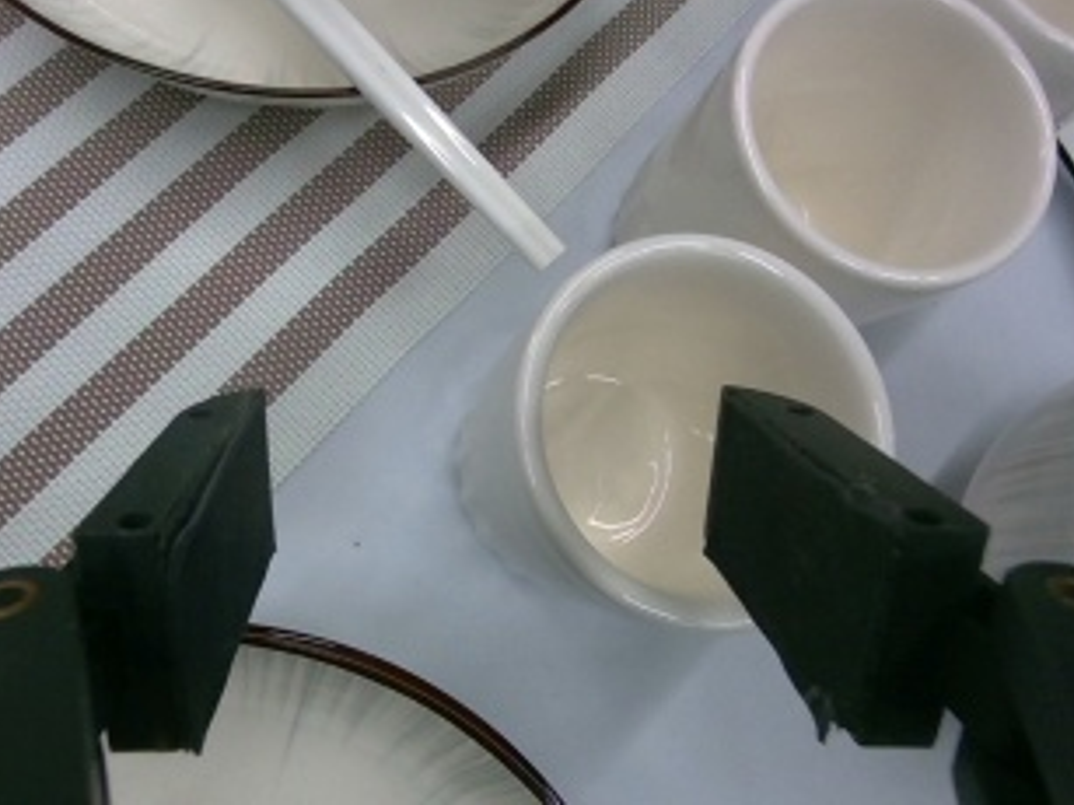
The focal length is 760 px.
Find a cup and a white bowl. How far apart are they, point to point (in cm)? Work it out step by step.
Cup: pixel (858, 155), depth ≈ 17.6 cm
White bowl: pixel (183, 22), depth ≈ 18.6 cm
Difference in the image plane ≈ 16.5 cm
Depth difference = 18.6 - 17.6 = 1.0 cm
Straight-line distance = √(difference in the image plane² + depth difference²) = √(16.5² + 1.0²) = 16.5 cm
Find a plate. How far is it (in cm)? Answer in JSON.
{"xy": [334, 729], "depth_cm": 14.4}
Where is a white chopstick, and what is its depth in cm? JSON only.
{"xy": [390, 89], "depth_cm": 15.7}
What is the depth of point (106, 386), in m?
0.175
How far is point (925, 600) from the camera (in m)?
0.066
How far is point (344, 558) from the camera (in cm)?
17.4
